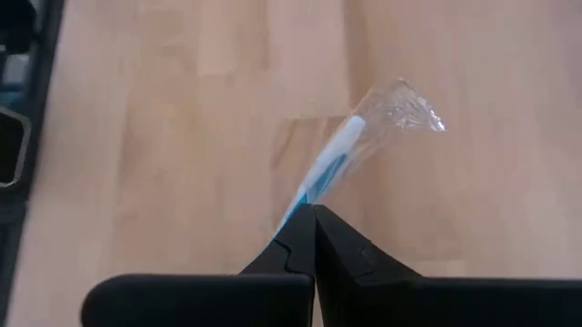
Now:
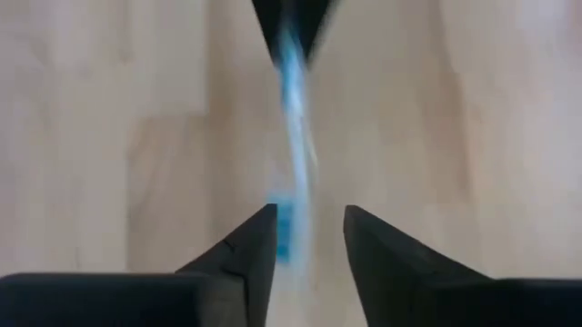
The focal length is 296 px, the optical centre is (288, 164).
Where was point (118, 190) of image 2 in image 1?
[264, 186]
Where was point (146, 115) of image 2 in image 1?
[289, 116]
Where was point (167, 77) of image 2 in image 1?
[308, 80]
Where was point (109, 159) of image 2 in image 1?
[254, 157]
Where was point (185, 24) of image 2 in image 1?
[323, 32]
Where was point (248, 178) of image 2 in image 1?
[396, 177]
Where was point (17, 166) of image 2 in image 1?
[167, 162]
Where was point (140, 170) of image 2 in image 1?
[285, 167]
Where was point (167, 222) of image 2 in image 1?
hidden
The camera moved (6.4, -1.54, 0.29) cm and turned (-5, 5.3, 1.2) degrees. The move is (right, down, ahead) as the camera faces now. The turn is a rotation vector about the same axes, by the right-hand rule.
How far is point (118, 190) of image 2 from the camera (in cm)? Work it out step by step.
Same point in image 1: (264, 186)
Lens distortion: small
With the camera's turn undone = (264, 186) rotated by (5, -5.3, -1.2) degrees = (236, 161)
Parallax in x = 236 − 118 = 118 px
Pixels from centre = 236 − 288 = -52 px
Depth = (focal length × move right − pixels from centre × move ahead) / parallax = (296 × 6.4 − (-52) × 0.29) / 118 = (1894.4 − (-15.08)) / 118 = 1909.48 / 118 = 16.2 cm
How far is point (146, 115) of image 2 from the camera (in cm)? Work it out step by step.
Same point in image 1: (289, 116)
Lens distortion: small
With the camera's turn undone = (289, 116) rotated by (5, -5.3, -1.2) degrees = (260, 89)
Parallax in x = 260 − 146 = 114 px
Pixels from centre = 260 − 288 = -28 px
Depth = (focal length × move right − pixels from centre × move ahead) / parallax = (296 × 6.4 − (-28) × 0.29) / 114 = (1894.4 − (-8.12)) / 114 = 1902.52 / 114 = 16.7 cm
